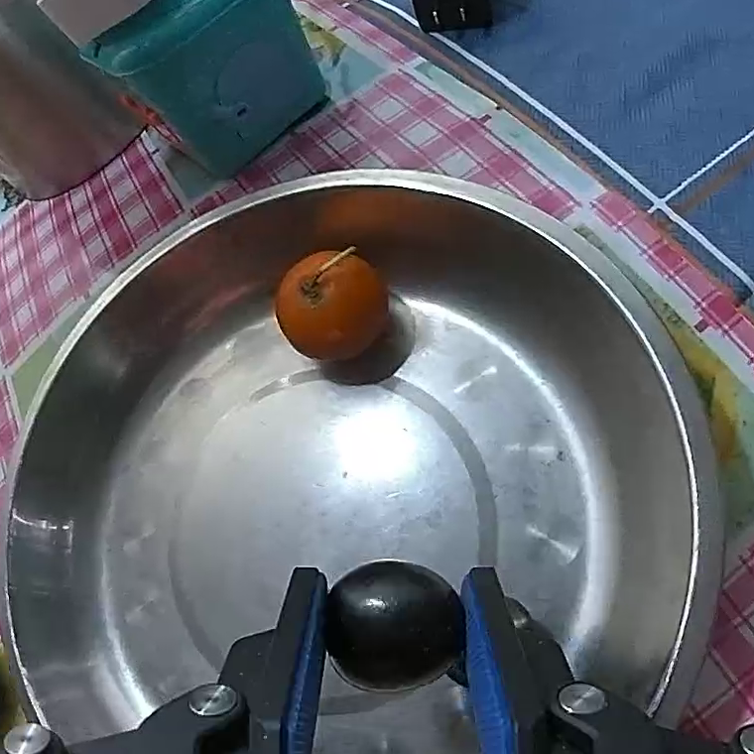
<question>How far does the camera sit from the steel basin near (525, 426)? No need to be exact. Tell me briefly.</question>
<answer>The steel basin near (525, 426) lies at roughly 18 centimetres from the camera.</answer>
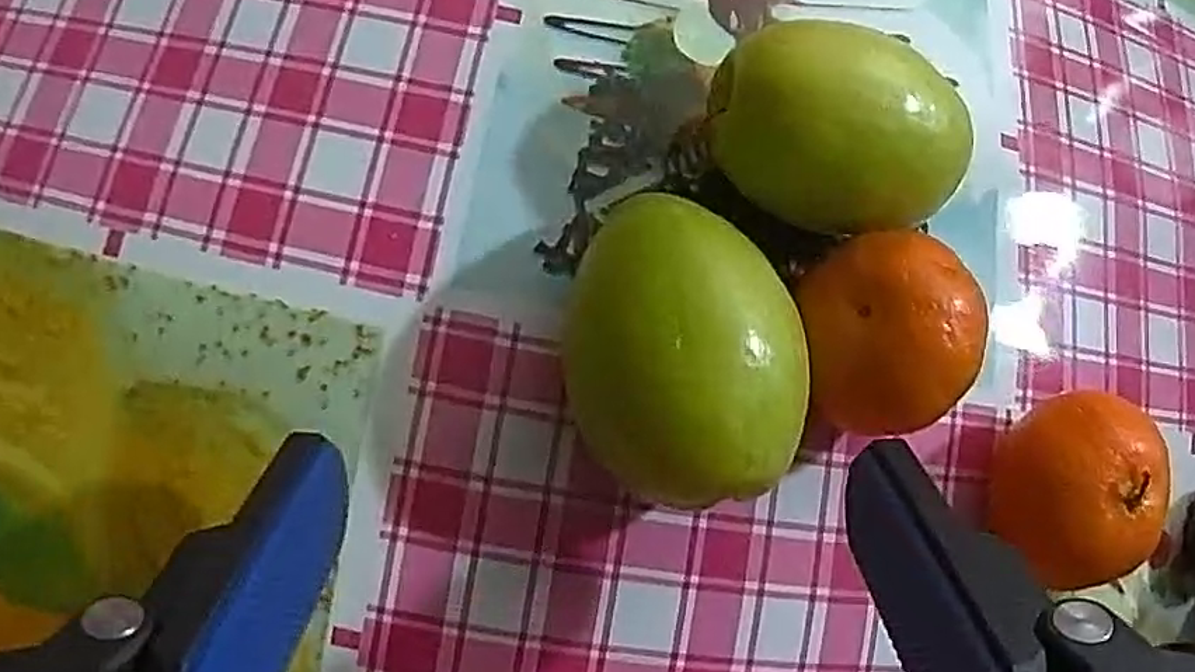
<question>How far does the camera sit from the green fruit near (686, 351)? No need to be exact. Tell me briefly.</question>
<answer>The green fruit near (686, 351) lies at roughly 12 centimetres from the camera.</answer>
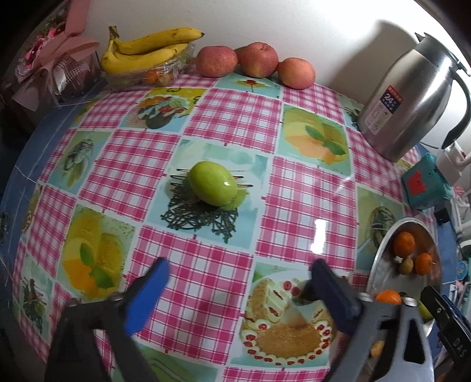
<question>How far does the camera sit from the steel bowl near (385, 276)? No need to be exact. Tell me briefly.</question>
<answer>The steel bowl near (385, 276) lies at roughly 17 centimetres from the camera.</answer>
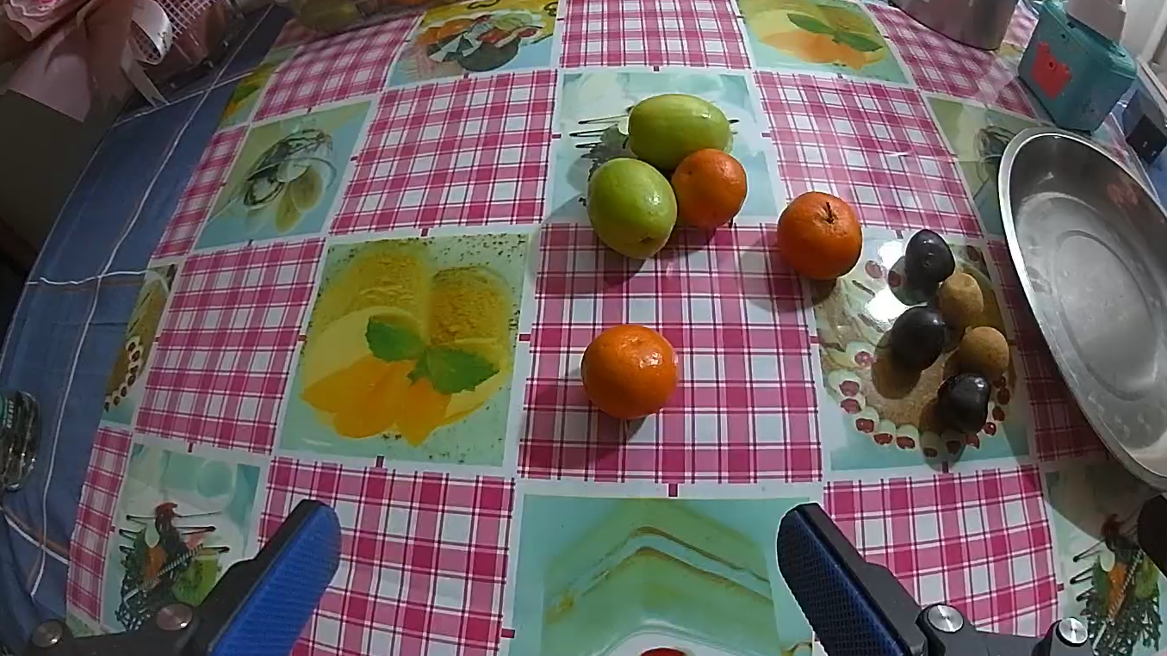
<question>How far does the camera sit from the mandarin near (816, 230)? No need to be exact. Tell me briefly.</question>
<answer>The mandarin near (816, 230) lies at roughly 20 centimetres from the camera.</answer>
